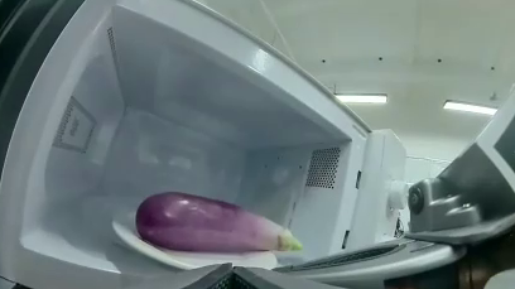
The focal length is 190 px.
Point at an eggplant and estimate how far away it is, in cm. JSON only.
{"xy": [174, 221], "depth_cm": 13.8}
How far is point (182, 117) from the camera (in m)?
0.343
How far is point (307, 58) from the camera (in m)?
3.240
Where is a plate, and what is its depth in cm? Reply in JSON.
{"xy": [202, 260], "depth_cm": 13.5}
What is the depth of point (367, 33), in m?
2.301
